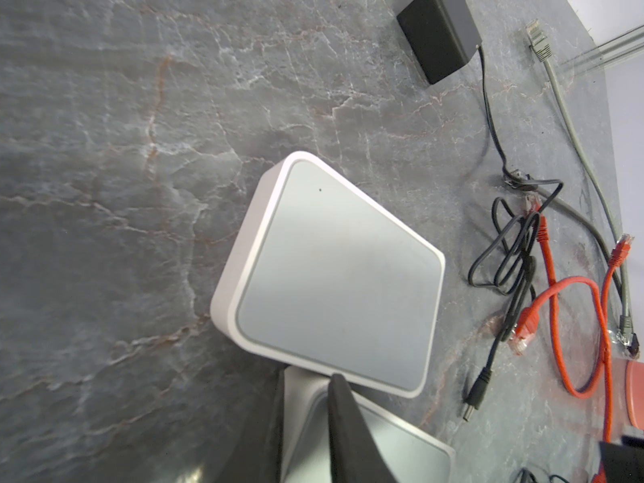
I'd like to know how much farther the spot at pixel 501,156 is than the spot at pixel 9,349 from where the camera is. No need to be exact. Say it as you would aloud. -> seventeen centimetres
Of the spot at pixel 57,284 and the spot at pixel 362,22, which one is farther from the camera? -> the spot at pixel 362,22
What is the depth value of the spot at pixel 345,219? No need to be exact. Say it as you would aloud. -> eleven centimetres
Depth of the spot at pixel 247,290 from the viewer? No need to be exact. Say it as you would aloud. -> eight centimetres
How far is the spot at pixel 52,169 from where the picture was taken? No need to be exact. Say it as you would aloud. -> seven centimetres
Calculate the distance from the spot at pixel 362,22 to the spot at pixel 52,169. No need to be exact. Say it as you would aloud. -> seventeen centimetres
